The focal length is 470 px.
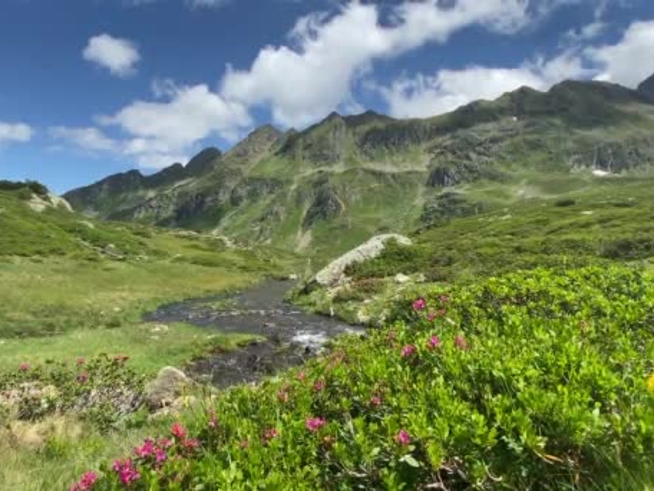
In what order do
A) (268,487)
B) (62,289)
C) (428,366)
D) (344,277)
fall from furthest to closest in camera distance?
(344,277)
(62,289)
(428,366)
(268,487)

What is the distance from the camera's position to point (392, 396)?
512 cm

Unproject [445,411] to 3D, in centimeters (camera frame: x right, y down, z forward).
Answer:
(106, 149, 429)

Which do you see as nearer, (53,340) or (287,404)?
(287,404)

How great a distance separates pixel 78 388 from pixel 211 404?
5669mm

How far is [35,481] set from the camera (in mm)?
6056

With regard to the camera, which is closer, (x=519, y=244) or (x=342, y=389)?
(x=342, y=389)

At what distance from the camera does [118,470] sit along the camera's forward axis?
4329 millimetres

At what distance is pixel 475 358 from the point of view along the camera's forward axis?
17.4 feet

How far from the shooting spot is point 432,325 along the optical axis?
835cm

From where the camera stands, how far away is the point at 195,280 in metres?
70.2

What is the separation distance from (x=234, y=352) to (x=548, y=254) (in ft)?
122

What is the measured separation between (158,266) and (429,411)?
75.1 m

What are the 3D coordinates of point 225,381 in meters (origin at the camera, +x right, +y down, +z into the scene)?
(-5.20, 6.96, 23.65)

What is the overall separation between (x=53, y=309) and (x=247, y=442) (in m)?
41.3

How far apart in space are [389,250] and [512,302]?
52.2m

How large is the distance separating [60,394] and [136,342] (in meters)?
19.5

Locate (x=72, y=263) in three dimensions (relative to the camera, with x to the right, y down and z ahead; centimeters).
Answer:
(-3506, 250, 6208)

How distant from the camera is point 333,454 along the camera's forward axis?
449 cm

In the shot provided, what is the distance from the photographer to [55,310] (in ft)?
127

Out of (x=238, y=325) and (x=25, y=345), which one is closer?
(x=25, y=345)

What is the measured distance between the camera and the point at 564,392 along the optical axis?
4059 millimetres

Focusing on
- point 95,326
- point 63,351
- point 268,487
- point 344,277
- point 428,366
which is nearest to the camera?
point 268,487
